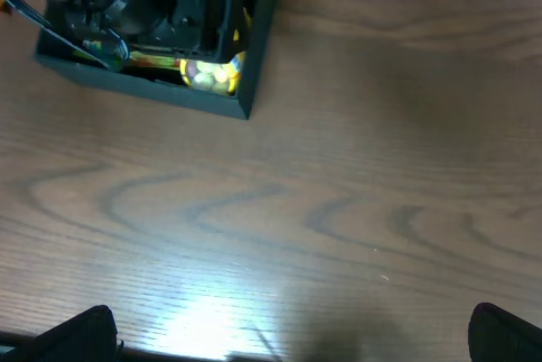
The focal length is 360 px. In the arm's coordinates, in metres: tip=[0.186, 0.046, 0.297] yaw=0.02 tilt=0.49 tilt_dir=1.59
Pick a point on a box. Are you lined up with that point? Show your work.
Box: at (55, 55)
Spot straight below the gripper: (287, 248)
Error right in the picture ≈ -0.234 m
Error up in the picture ≈ 0.195 m
Picture right, in the arm's axes = (cos(yaw), sin(yaw)) = (cos(0.02), sin(0.02)) = (1.000, 0.020)
Picture up, in the arm's axes = (-sin(yaw), cos(yaw)) = (-0.020, 1.000)
Move = error right × picture right + error up × picture up = -0.234 × (1.000, 0.020) + 0.195 × (-0.020, 1.000) = (-0.238, 0.190) m
Target = tip + move = (0.186, 0.046) + (-0.238, 0.190) = (-0.052, 0.236) m
Distance to move = √((-0.238)² + 0.190²) = 0.305 m
Lined up (within 0.02 m)? 0.305 ≥ 0.02, so no
